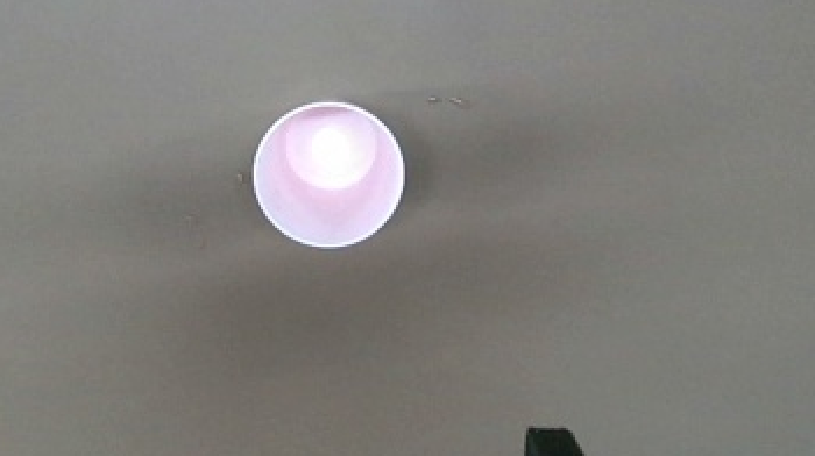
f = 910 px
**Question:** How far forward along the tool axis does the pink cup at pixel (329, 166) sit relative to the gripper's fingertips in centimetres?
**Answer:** 37.8

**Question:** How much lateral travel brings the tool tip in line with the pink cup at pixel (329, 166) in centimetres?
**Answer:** right by 1.6

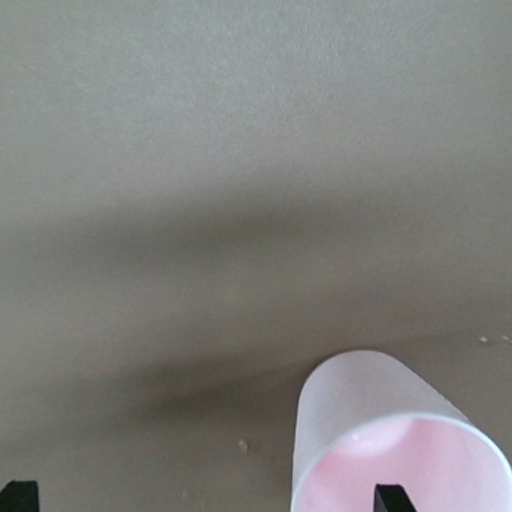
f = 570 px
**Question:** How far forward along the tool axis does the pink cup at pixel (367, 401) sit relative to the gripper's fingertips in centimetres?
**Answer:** 4.2

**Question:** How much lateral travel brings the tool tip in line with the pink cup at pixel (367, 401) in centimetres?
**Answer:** right by 5.5

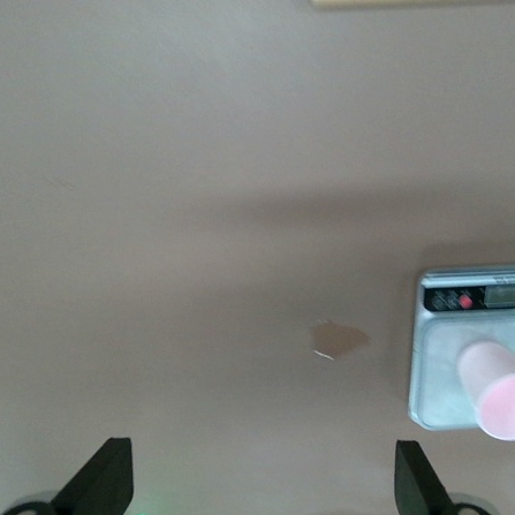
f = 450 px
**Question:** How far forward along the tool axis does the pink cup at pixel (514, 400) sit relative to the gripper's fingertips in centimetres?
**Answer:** 25.7

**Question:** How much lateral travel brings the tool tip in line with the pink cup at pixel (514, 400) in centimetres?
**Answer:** right by 22.2

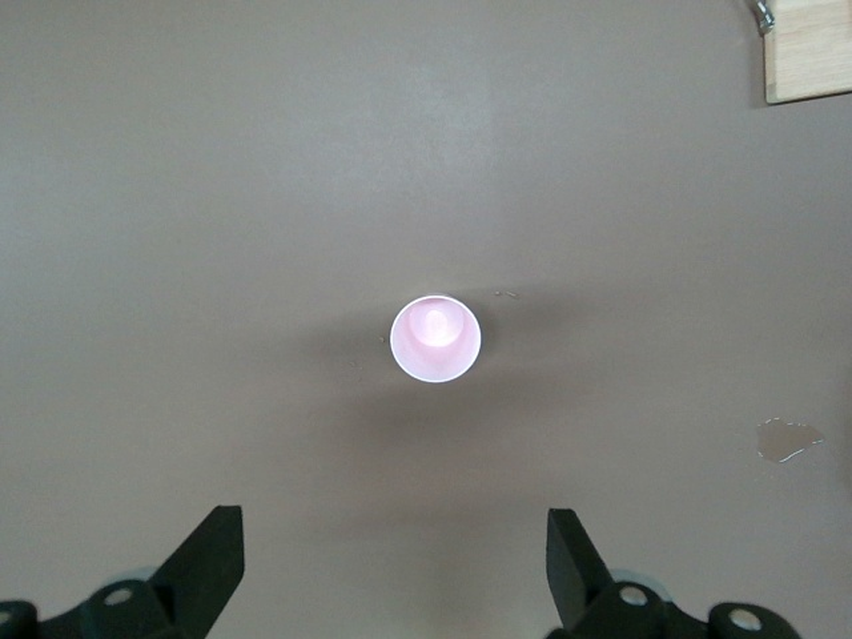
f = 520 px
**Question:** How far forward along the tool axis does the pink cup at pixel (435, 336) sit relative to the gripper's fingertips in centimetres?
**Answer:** 35.9

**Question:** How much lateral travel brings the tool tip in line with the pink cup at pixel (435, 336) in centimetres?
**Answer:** right by 1.6

